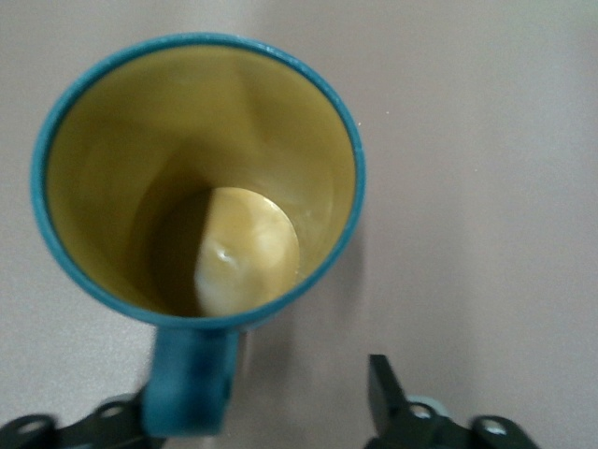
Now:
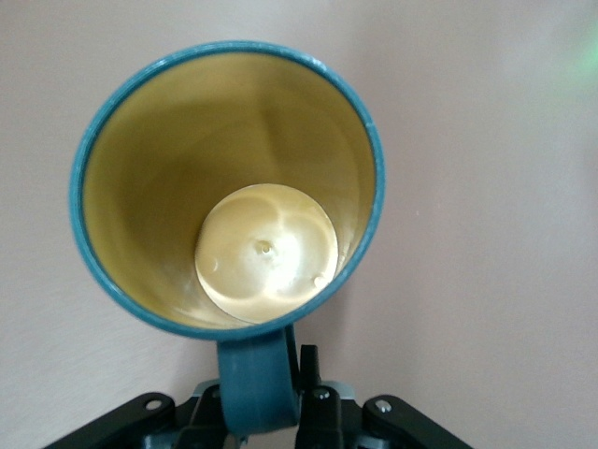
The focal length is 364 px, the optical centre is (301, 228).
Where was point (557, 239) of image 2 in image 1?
[541, 138]
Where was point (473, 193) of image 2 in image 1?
[431, 93]
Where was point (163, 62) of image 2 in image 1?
moved
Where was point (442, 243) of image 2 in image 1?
[391, 157]
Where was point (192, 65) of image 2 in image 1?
moved
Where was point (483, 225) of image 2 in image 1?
[445, 131]
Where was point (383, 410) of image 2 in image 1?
on the gripper
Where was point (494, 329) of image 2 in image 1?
[460, 253]
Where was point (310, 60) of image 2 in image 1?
moved
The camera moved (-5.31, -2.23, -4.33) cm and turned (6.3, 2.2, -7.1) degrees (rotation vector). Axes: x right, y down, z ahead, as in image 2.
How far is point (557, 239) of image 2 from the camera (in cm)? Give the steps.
Same point in image 1: (541, 138)
Lens distortion: small
Without the rotation = (541, 138) rotated by (-6.3, -2.2, 7.1) degrees = (524, 209)
Disparity in x = 524 − 557 = -33 px
Pixels from centre = 524 − 301 = 223 px
Depth = (focal length × move right − pixels from centre × move ahead) / disparity = (364 × (-5.31) − 223 × (-4.33)) / (-33) = (-1932.84 − (-965.59)) / (-33) = -967.25 / (-33) = 29.3 cm
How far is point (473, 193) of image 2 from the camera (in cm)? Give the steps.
Same point in image 1: (431, 93)
Lens distortion: small
Without the rotation = (431, 93) rotated by (-6.3, -2.2, 7.1) degrees = (424, 154)
Disparity in x = 424 − 473 = -49 px
Pixels from centre = 424 − 301 = 123 px
Depth = (focal length × move right − pixels from centre × move ahead) / disparity = (364 × (-5.31) − 123 × (-4.33)) / (-49) = (-1932.84 − (-532.59)) / (-49) = -1400.25 / (-49) = 28.6 cm
